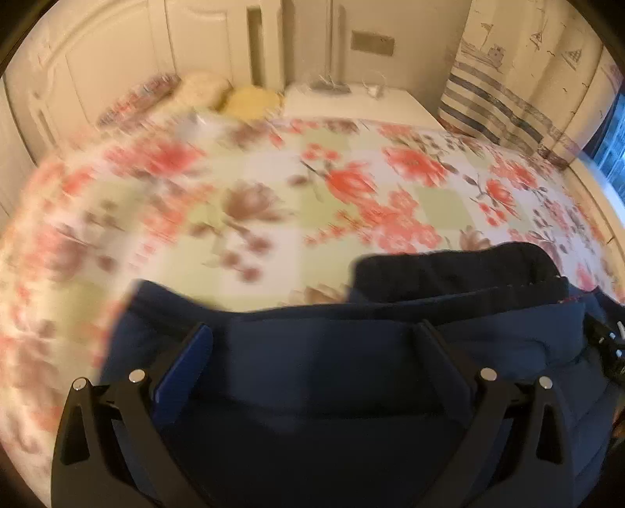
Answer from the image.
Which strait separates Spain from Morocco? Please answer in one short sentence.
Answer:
The Strait of Gibraltar separates Spain from Morocco.
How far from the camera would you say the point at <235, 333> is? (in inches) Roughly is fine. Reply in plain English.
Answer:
The distance between the lens and the point at <235, 333> is 4 inches.
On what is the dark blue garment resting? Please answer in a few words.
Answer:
On the floral bedding
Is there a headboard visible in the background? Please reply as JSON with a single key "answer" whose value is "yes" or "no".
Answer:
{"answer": "yes"}
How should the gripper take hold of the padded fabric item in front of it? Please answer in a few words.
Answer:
Gently pinch a fold of fabric
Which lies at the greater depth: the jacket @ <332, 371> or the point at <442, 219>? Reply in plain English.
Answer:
Of the pair the jacket @ <332, 371> and the point at <442, 219>, the one farther out is the point at <442, 219>.
